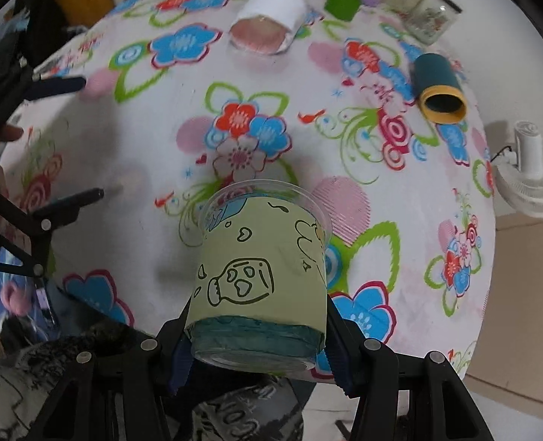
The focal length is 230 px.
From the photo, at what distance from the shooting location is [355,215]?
0.614 ft

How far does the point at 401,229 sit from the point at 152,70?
29.7 cm

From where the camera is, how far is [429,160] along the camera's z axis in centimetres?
21.6

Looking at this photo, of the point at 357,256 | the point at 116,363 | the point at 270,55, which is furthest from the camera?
the point at 270,55

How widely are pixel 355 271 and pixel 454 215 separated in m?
0.159

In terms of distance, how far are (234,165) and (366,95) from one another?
6.72 inches

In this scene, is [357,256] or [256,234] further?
[357,256]

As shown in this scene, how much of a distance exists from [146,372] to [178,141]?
6.73 inches

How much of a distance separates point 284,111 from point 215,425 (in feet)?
1.209

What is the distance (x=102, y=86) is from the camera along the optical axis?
0.173 metres

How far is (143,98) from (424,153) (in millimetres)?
301

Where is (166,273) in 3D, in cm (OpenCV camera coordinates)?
(-7.8, 3.9, 15.5)

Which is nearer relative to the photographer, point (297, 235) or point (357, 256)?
point (297, 235)

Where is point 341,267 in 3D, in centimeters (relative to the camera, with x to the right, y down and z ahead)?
(5.6, 3.7, 17.7)

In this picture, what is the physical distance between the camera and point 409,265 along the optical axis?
18.9 cm

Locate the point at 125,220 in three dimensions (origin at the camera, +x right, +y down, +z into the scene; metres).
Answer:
(-0.115, -0.002, 0.157)

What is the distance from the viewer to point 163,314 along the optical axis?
150 millimetres

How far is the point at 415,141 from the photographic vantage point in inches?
8.50

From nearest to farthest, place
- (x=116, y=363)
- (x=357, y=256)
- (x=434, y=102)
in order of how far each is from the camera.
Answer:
(x=116, y=363) < (x=357, y=256) < (x=434, y=102)

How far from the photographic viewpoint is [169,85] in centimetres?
18.4

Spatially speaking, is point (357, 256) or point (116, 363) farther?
point (357, 256)

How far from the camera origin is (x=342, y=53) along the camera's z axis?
226 mm

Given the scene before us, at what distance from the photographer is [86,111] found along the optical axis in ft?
0.545
